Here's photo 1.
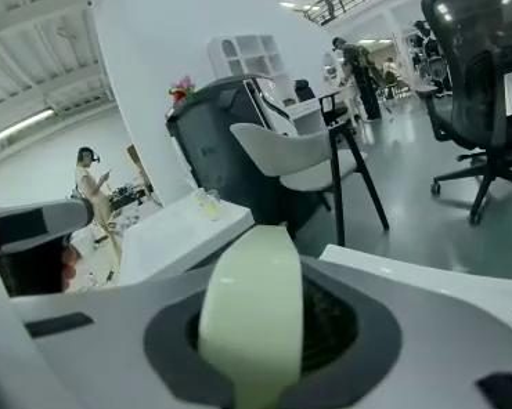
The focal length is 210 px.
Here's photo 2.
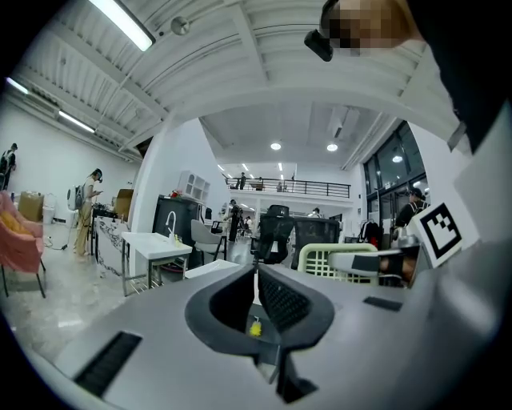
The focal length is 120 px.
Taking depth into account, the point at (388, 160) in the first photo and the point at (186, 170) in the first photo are 6 ft apart.
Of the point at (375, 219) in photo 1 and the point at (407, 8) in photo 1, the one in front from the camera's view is the point at (375, 219) in photo 1.
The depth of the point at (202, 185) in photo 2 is 11 ft.
